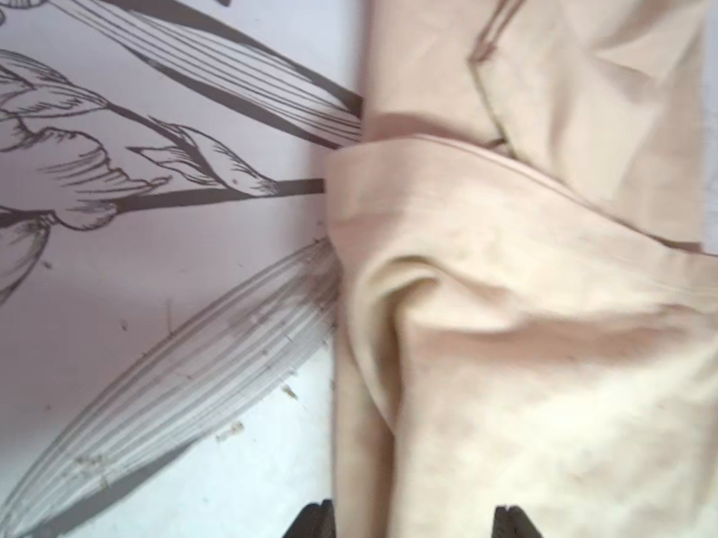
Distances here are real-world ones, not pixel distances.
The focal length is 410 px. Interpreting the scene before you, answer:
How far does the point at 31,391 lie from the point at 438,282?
13.1cm

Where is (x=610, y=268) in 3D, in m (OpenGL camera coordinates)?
(0.122, 0.000, -0.186)

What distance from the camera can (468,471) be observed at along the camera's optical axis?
0.484 feet

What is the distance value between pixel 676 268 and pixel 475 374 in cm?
15.1

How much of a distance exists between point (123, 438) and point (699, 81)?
379 mm

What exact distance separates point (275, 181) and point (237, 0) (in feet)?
0.208

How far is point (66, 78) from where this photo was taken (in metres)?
0.147

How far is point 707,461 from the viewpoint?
0.204m

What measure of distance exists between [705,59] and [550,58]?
19.0 centimetres

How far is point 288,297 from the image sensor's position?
0.529 feet

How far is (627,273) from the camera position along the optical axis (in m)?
0.191

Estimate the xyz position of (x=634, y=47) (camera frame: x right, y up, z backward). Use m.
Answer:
(0.151, 0.114, -0.214)

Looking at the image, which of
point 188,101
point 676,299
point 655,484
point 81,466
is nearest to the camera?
point 81,466

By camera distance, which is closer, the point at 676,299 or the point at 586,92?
the point at 586,92

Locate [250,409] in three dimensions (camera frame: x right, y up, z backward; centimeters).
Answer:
(-3.8, -4.8, -15.4)

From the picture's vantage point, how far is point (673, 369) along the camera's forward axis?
0.185 meters

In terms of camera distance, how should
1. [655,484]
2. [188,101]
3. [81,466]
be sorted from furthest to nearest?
[655,484] > [188,101] > [81,466]

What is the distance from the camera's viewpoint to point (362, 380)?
6.32 inches

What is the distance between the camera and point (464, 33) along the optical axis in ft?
0.593

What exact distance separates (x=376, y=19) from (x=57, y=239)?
5.35 inches

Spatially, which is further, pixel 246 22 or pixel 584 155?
pixel 584 155

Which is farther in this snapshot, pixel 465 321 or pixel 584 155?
pixel 584 155

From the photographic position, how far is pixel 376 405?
160 millimetres
